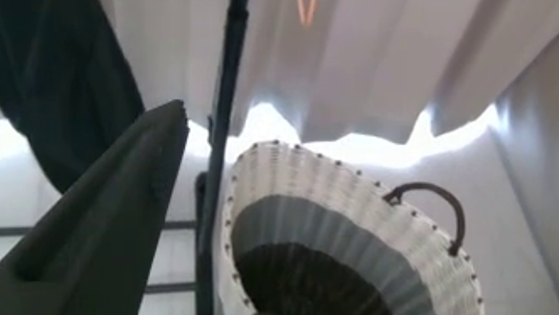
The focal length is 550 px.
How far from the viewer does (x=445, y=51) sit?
49.33 inches

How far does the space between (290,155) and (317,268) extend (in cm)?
31.0

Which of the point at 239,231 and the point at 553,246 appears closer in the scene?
the point at 239,231

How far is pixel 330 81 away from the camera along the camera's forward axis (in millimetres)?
1294

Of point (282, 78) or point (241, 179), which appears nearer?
point (241, 179)

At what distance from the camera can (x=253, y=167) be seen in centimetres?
93.9

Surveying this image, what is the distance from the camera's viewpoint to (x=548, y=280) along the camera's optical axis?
1.389 m

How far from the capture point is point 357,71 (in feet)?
4.161

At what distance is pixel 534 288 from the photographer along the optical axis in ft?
4.509

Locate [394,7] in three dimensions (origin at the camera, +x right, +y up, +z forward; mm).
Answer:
(246, 320, 1126)

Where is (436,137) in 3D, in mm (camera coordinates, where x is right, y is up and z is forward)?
(461, 60, 1552)

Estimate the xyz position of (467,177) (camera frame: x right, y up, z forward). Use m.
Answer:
(0.538, -0.058, 1.512)

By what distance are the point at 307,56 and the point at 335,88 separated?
0.112m

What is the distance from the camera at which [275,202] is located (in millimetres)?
1029

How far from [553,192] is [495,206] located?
16.0cm

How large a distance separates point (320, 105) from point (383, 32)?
26.2cm

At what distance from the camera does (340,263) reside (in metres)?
1.121

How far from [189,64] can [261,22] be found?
0.187 meters

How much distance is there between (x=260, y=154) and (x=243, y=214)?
0.132m

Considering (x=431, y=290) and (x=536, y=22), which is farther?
(x=536, y=22)

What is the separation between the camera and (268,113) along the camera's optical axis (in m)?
1.470
